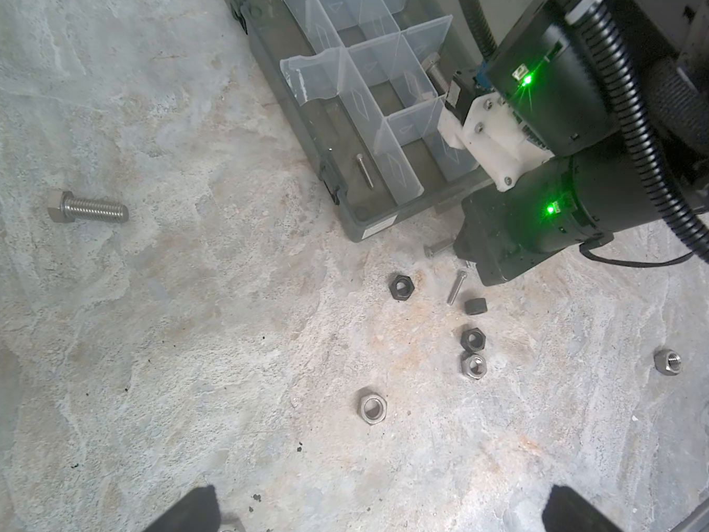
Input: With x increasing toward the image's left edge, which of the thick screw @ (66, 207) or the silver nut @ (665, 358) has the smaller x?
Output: the silver nut
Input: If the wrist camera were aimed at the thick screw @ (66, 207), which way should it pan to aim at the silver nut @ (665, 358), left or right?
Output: right
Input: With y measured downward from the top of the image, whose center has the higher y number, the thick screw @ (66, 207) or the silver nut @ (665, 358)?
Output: the silver nut
